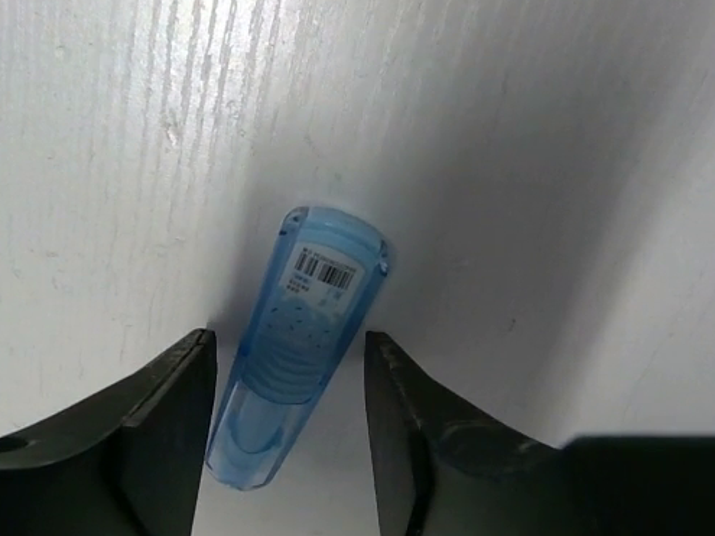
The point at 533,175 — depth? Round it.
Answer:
0.13 metres
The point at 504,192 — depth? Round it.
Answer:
0.13 metres
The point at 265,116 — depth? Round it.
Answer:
0.13 metres
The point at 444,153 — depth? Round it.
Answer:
0.13 metres
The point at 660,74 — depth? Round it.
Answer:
0.12 metres
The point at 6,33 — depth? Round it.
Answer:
0.12 metres
